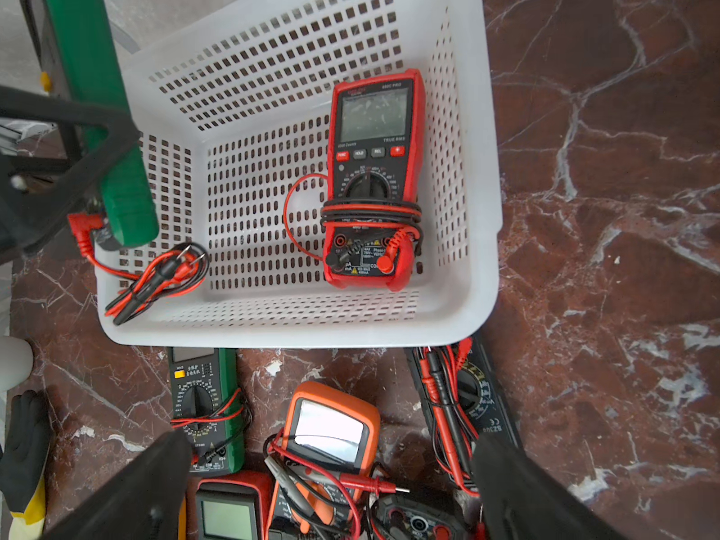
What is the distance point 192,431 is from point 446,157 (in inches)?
14.14

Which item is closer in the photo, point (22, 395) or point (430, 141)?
point (430, 141)

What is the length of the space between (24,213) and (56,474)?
1.802 feet

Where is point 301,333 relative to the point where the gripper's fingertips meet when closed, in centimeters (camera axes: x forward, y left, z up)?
(11.6, 3.3, 0.9)

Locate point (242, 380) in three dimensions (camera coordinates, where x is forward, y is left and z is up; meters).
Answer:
(0.343, 0.140, -0.122)

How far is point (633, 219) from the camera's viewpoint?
0.26 meters

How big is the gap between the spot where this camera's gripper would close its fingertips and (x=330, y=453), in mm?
195

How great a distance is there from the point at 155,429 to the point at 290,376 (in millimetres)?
217

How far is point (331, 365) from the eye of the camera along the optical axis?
31.6 cm

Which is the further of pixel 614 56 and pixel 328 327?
pixel 614 56

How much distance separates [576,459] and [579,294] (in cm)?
12.2

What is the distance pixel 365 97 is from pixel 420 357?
0.695ft

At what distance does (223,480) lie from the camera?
1.019 feet

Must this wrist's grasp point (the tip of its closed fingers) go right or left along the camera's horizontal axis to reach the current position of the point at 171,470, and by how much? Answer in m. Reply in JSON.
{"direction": "left", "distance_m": 0.043}

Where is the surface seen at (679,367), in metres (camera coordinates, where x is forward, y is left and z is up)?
(0.247, -0.231, -0.066)

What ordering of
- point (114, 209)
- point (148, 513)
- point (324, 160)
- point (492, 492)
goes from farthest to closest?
point (324, 160) > point (114, 209) > point (492, 492) > point (148, 513)

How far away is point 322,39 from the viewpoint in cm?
27.4

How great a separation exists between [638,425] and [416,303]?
187 millimetres

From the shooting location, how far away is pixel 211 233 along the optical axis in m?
0.36

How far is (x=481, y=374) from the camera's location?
253mm

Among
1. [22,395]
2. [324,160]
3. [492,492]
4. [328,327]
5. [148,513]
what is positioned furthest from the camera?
[22,395]

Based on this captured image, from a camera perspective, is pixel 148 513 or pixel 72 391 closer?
pixel 148 513

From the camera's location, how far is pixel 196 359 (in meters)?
0.33

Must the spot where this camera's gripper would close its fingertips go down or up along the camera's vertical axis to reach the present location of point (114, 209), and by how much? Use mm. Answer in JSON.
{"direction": "up", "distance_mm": 83}

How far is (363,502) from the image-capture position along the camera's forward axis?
0.26 m

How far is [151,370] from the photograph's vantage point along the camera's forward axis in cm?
38.0

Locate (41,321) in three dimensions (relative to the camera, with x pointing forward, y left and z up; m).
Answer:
(0.451, 0.533, -0.080)
